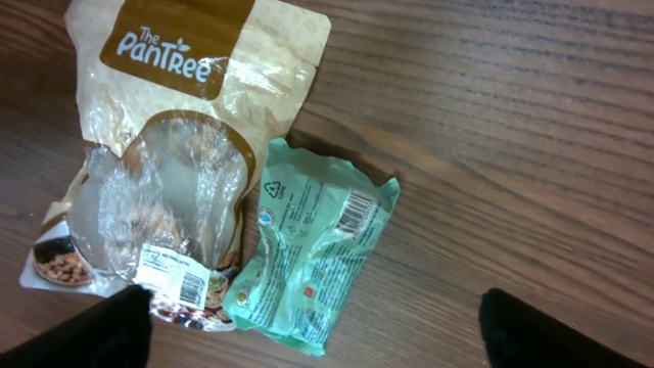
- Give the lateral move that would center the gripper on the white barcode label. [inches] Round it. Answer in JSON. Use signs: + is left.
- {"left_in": 3}
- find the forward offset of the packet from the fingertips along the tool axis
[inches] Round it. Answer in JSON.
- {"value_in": 3}
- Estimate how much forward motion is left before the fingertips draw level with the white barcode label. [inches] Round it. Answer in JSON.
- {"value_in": 4}
